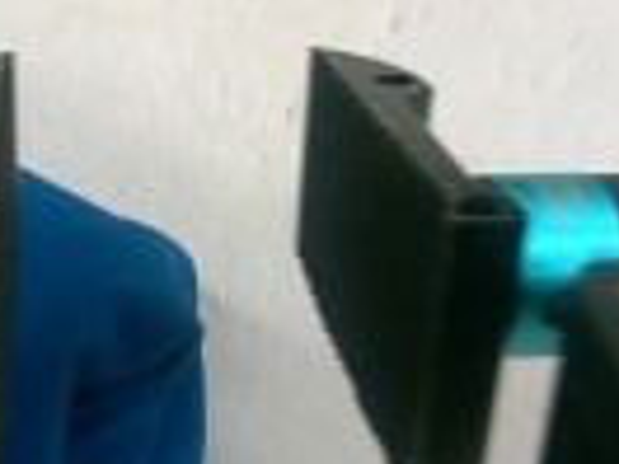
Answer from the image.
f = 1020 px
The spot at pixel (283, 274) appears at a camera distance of 6.4 in.
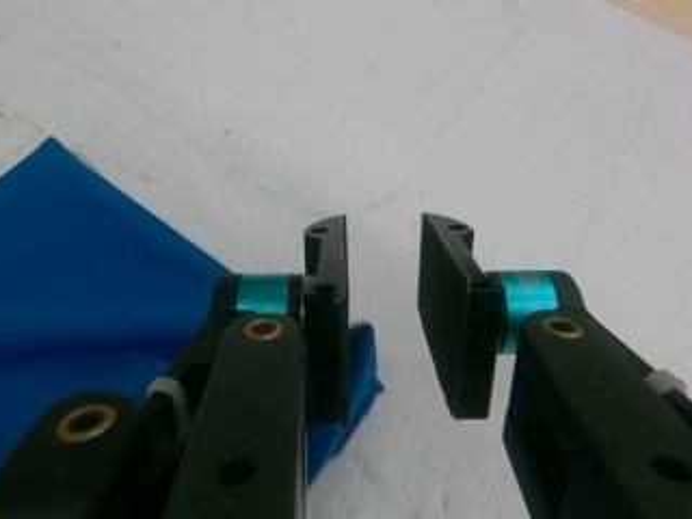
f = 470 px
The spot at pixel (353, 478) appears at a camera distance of 5.9 in.
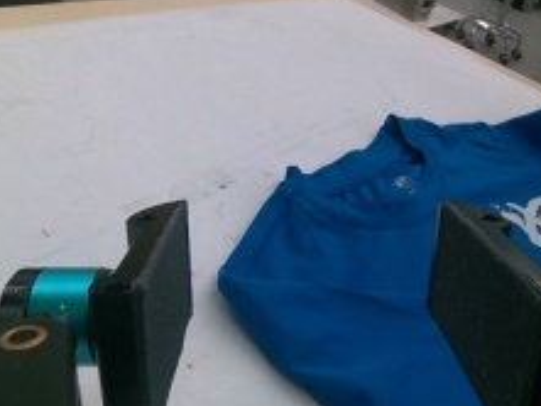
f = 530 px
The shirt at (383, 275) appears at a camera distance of 10.1 in.
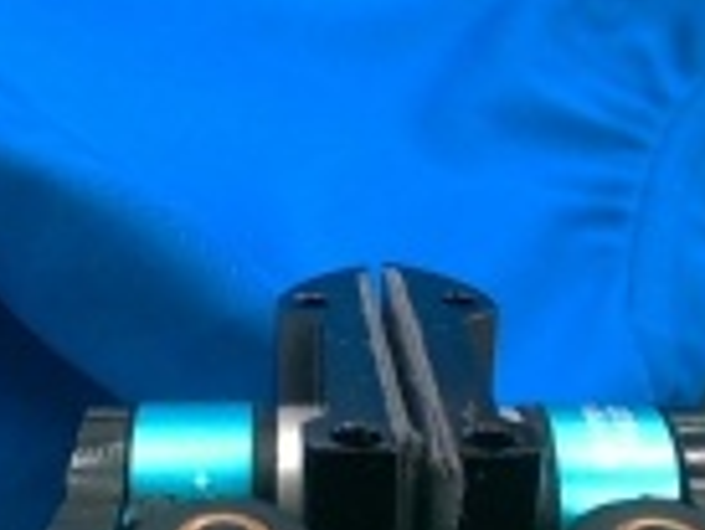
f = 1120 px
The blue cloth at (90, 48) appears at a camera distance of 7.5 in.
